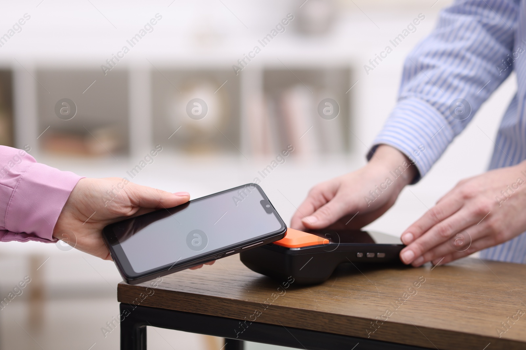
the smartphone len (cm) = 14.6
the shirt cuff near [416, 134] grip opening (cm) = 9.7
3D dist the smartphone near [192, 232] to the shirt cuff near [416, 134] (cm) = 30.6
